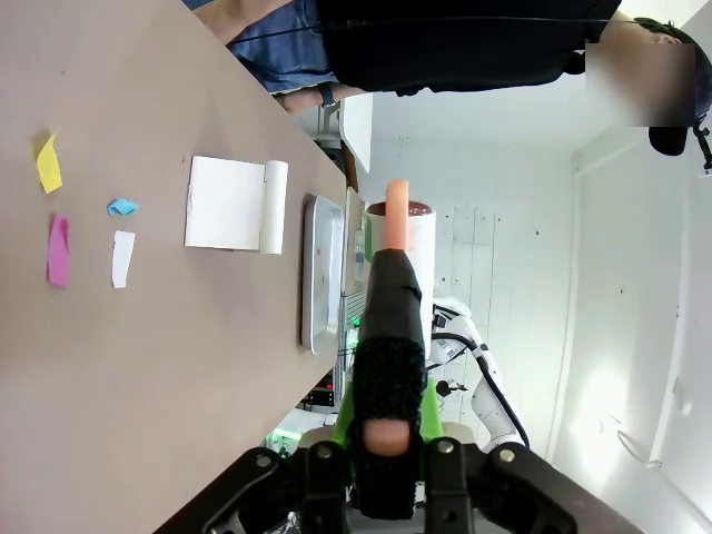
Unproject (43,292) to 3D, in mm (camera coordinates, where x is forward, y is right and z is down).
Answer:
(230, -228, 14)

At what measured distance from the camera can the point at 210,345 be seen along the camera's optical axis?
1.606 feet

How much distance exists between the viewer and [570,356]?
3.585m

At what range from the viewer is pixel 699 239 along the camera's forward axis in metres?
1.812

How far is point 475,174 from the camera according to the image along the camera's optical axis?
3.768 metres

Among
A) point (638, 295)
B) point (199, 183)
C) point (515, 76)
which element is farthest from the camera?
point (638, 295)

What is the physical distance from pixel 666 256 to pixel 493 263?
70.58 inches

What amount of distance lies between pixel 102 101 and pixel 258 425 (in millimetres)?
562

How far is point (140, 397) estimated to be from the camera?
0.346 meters

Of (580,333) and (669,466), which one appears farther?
(580,333)

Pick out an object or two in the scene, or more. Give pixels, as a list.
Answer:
- lint roller [409, 238]

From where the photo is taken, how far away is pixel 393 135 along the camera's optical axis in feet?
12.819

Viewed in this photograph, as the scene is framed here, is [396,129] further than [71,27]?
Yes

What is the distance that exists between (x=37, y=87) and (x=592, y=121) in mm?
3816

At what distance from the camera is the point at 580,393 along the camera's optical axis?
127.34 inches

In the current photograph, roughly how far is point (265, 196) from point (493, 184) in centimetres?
367.6

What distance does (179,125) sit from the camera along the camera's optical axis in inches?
15.22

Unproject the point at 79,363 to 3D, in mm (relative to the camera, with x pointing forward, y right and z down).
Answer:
(266, -225, 73)
